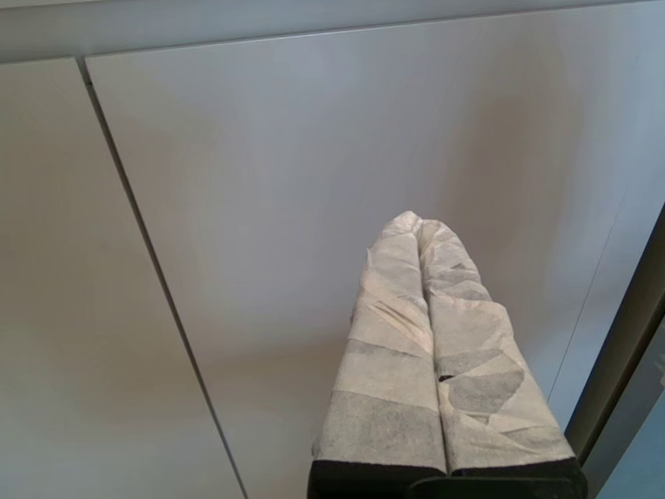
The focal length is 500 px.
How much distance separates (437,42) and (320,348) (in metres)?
0.289

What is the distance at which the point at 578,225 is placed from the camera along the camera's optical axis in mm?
502

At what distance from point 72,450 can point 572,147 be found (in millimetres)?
526

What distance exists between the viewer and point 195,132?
0.324 metres

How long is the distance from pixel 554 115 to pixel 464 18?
12.7 cm

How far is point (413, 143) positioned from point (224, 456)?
38.5 cm

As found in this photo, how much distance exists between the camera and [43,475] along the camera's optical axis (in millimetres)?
474

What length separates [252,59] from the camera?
0.307m

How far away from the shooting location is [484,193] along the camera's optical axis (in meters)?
0.429

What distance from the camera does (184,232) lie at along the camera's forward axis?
364mm

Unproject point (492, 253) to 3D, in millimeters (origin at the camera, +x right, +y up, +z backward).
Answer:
(157, -4, -480)

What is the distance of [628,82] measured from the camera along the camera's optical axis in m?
0.402

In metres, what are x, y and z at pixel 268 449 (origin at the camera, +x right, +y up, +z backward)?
(-0.070, -0.222, -0.555)

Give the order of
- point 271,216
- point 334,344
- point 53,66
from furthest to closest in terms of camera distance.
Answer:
point 334,344 → point 271,216 → point 53,66

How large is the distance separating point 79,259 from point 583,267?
1.646ft

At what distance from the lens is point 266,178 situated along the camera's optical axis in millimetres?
359

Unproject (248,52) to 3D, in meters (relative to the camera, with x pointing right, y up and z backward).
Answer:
(-0.049, 0.117, -0.303)

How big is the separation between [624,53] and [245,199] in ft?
1.040

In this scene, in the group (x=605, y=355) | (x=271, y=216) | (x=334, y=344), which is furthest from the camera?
(x=605, y=355)

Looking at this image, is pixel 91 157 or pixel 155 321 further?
pixel 155 321

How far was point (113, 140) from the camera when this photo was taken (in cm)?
31.2

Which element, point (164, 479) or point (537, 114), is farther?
point (164, 479)
